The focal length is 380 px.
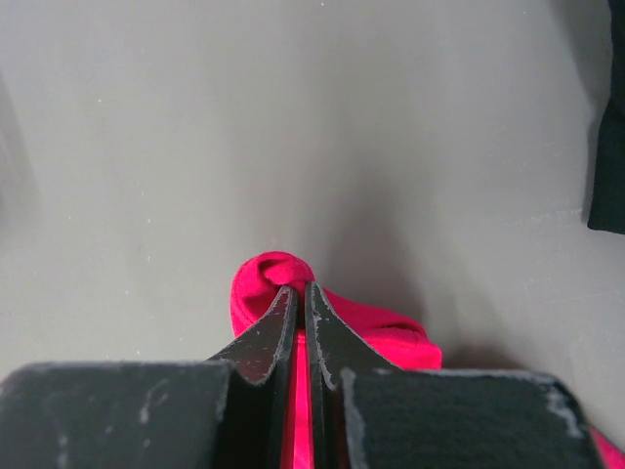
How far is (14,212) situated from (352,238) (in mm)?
298

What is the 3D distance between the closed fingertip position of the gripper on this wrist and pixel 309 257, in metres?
0.07

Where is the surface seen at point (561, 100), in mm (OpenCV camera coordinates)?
(107, -59, 162)

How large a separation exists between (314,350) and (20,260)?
14.07 inches

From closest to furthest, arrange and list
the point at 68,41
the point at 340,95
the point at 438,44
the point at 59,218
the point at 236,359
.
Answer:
the point at 236,359 → the point at 438,44 → the point at 340,95 → the point at 68,41 → the point at 59,218

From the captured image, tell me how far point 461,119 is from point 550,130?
3.8 cm

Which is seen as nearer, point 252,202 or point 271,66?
point 271,66

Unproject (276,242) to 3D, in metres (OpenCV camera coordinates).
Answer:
(-0.021, 0.003, 0.229)

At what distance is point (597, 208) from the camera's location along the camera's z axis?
6.32 inches

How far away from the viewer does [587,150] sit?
162 millimetres

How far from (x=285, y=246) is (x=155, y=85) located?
13.2 centimetres

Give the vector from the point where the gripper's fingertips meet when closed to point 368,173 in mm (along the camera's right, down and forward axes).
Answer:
(33, -54, 51)

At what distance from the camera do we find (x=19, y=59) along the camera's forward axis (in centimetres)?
28.3

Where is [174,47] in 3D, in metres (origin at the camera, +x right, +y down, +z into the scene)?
(-0.084, -0.115, 0.230)

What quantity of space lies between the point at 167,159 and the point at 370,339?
0.17 m

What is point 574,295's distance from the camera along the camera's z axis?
0.573 ft

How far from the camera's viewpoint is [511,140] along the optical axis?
17.2 cm

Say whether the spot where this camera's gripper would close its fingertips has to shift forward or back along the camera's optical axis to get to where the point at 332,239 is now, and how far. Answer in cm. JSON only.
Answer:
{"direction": "forward", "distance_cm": 6.6}

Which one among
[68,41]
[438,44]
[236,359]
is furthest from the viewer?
[68,41]

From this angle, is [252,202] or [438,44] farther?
[252,202]

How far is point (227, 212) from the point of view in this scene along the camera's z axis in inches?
9.40

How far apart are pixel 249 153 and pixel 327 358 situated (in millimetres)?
169

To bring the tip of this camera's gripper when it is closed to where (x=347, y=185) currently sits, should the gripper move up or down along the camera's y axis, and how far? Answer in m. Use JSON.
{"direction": "up", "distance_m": 0.048}

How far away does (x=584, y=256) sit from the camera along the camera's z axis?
170 millimetres

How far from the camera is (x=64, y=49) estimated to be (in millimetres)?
264

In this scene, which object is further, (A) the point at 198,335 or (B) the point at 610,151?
(A) the point at 198,335

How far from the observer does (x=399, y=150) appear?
192mm
